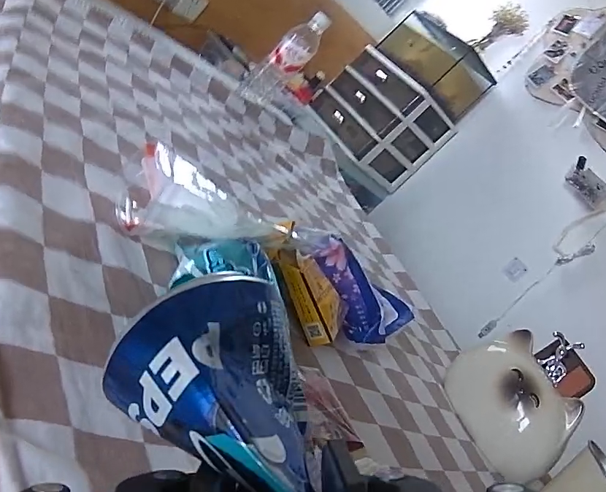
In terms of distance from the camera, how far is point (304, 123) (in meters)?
1.57

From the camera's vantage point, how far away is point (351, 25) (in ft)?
6.07

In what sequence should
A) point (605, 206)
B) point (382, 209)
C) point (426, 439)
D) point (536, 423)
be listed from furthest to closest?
point (382, 209) > point (605, 206) > point (536, 423) > point (426, 439)

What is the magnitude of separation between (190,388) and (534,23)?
1766 mm

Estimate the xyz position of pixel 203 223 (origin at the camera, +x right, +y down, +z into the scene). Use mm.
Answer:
(-60, -15, 329)

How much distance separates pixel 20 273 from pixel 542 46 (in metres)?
1.64

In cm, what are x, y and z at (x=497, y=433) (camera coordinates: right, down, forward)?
(21.1, 19.4, 53.3)

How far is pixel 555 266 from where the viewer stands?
1266 millimetres

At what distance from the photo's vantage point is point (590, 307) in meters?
1.18

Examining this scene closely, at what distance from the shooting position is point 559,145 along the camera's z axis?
4.440 feet

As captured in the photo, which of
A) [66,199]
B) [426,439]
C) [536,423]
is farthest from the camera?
[536,423]

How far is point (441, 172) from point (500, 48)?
1.464 feet

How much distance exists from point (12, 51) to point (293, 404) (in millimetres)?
464

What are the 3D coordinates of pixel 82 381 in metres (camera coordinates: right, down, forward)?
(-0.097, 0.058, 0.220)

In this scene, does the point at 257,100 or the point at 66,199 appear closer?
the point at 66,199

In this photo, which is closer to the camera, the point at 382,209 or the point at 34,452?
the point at 34,452

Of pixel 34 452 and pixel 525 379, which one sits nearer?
pixel 34 452

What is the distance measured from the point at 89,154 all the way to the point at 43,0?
1.182 ft

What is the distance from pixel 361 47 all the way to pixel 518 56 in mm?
612

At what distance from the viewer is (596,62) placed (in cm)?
134.0

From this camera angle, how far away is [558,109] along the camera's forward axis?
1387 mm

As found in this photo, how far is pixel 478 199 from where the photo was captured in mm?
1473

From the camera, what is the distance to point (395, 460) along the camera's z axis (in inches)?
14.90
